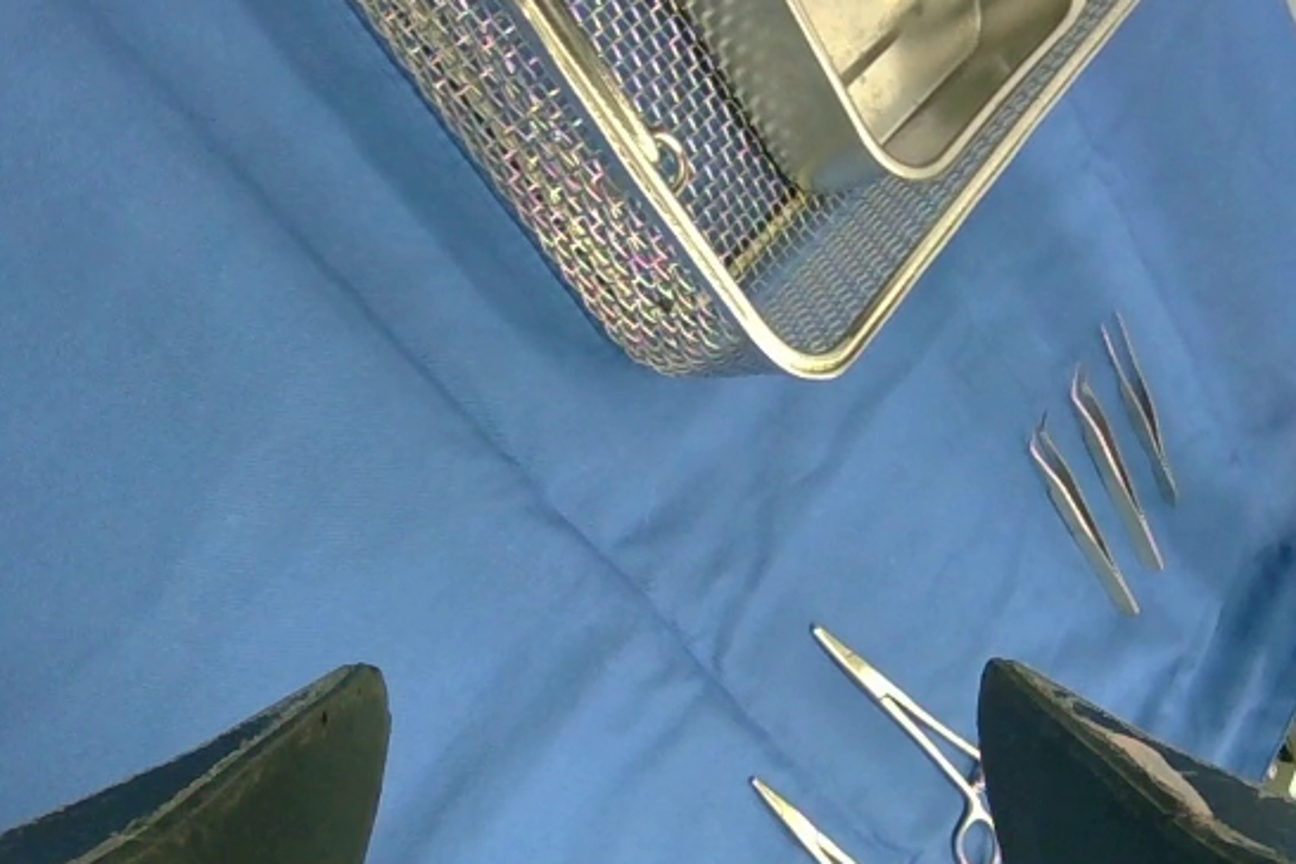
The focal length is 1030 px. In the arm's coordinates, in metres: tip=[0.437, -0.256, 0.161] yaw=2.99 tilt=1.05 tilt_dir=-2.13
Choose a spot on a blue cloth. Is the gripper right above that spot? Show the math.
Blue cloth: at (167, 421)
Going straight down, the gripper lands at: (363, 644)
Error right in the picture ≈ -0.048 m
Error up in the picture ≈ 0.053 m
Picture right, in the arm's axes = (cos(yaw), sin(yaw)) = (cos(2.99), sin(2.99)) = (-0.989, 0.151)
Picture up, in the arm's axes = (-sin(yaw), cos(yaw)) = (-0.151, -0.989)
Move = error right × picture right + error up × picture up = -0.048 × (-0.989, 0.151) + 0.053 × (-0.151, -0.989) = (0.039, -0.060) m
New position = tip + move = (0.437, -0.256) + (0.039, -0.060) = (0.476, -0.316) m
Length of the move = √(0.039² + (-0.060)²) = 0.072 m
Lined up (within 0.02 m)? 0.072 ≥ 0.02, so no
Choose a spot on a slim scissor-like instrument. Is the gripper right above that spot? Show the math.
Slim scissor-like instrument: at (860, 668)
Going straight down, the gripper lands at: (363, 644)
Error right in the picture ≈ 0.183 m
Error up in the picture ≈ -0.015 m
Picture right, in the arm's axes = (cos(yaw), sin(yaw)) = (cos(2.99), sin(2.99)) = (-0.989, 0.151)
Picture up, in the arm's axes = (-sin(yaw), cos(yaw)) = (-0.151, -0.989)
Move = error right × picture right + error up × picture up = 0.183 × (-0.989, 0.151) + (-0.015) × (-0.151, -0.989) = (-0.179, 0.042) m
New position = tip + move = (0.437, -0.256) + (-0.179, 0.042) = (0.258, -0.214) m
Length of the move = √((-0.179)² + 0.042²) = 0.184 m
Lined up (within 0.02 m)? 0.184 ≥ 0.02, so no
